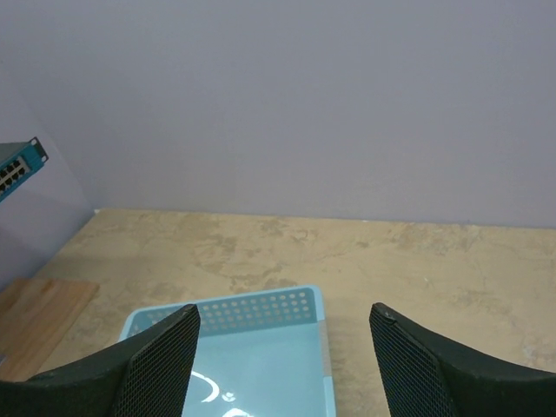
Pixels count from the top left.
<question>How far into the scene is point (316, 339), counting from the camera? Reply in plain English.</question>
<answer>Approximately 56.8 cm.</answer>
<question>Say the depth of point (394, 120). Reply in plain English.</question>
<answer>It's 61.7 cm away.</answer>
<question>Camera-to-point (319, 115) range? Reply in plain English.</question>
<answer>Estimated at 65.7 cm.</answer>
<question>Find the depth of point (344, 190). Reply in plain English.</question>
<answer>Point (344, 190) sits about 73.9 cm away.</answer>
